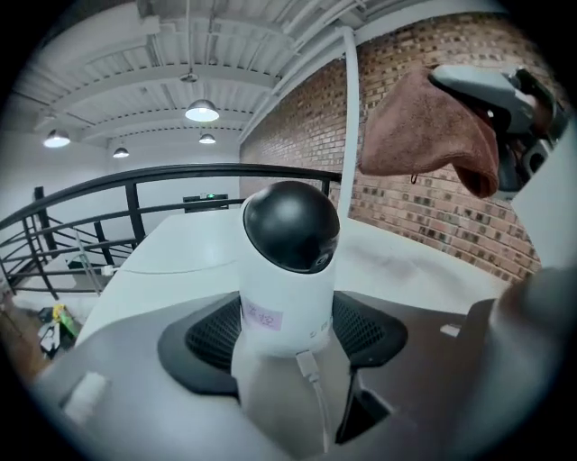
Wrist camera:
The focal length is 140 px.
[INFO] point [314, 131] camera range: 1.4 m
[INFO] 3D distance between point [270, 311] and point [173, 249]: 0.2 m
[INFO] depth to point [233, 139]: 4.7 m
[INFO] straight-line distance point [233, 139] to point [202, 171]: 5.5 m
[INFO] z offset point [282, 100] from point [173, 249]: 1.7 m
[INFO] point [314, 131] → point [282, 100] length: 1.2 m
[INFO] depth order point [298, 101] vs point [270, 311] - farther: point [298, 101]
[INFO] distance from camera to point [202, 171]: 0.7 m
